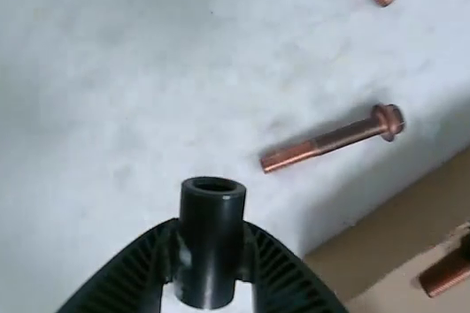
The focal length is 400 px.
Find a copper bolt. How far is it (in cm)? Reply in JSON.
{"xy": [385, 121], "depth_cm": 19.5}
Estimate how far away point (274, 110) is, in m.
0.199
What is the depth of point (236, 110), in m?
0.197
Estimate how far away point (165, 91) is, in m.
0.193
